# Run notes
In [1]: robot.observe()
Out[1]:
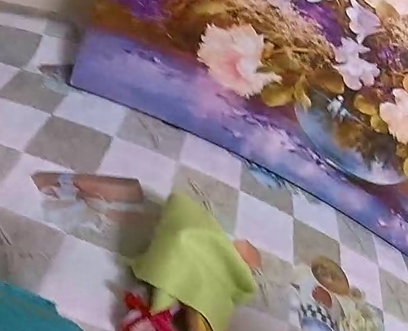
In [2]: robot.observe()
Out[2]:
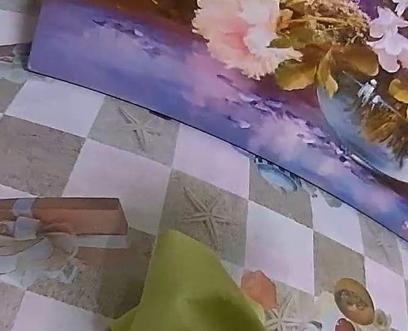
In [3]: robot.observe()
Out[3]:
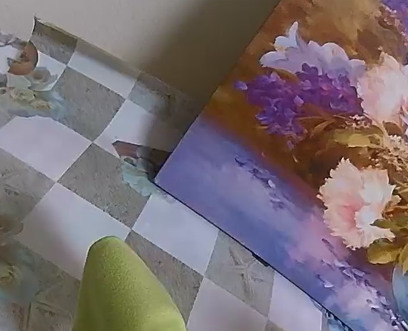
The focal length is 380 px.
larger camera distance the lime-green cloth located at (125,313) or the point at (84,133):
The point at (84,133)
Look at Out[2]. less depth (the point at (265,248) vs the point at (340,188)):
The point at (265,248)
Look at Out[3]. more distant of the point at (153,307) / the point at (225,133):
The point at (225,133)
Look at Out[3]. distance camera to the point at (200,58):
15.2 in
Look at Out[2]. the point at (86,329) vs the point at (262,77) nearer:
The point at (86,329)
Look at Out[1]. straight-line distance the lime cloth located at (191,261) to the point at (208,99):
8.1 in
